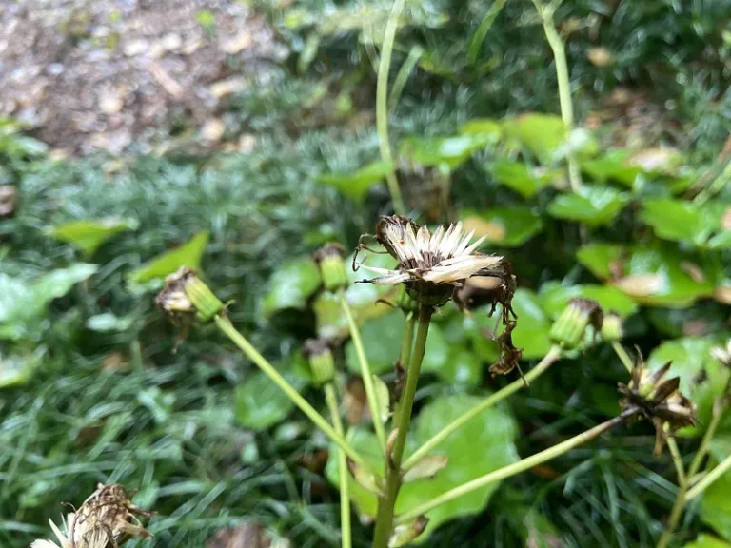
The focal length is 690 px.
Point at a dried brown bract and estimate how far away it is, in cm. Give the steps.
Pixel: (658, 401)
Edge pixels: (632, 368), (680, 428)
Size in the image = √((680 - 632)² + (428 - 368)²) = 77 px
True size ≈ 2.2 cm
Distance = focal length · true size / size in the image = 690 · 2.2 / 77 = 19.7 cm
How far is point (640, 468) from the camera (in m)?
0.343
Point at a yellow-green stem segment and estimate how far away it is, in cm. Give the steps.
Pixel: (512, 469)
Edge pixels: (396, 520), (636, 412)
Size in the image = √((636 - 396)² + (520 - 412)²) = 263 px
True size ≈ 7.4 cm
Distance = focal length · true size / size in the image = 690 · 7.4 / 263 = 19.4 cm
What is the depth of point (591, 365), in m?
0.364
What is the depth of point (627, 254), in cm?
40.3
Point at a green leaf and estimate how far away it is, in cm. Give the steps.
Pixel: (459, 451)
Edge pixels: (333, 483), (514, 432)
Size in the image = √((514 - 333)² + (483 - 432)²) = 188 px
True size ≈ 8.4 cm
Distance = focal length · true size / size in the image = 690 · 8.4 / 188 = 30.8 cm
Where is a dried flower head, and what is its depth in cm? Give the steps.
Pixel: (429, 259)
Edge pixels: (359, 245), (492, 268)
Size in the image = √((492 - 359)² + (268 - 245)²) = 135 px
True size ≈ 3.3 cm
Distance = focal length · true size / size in the image = 690 · 3.3 / 135 = 16.9 cm
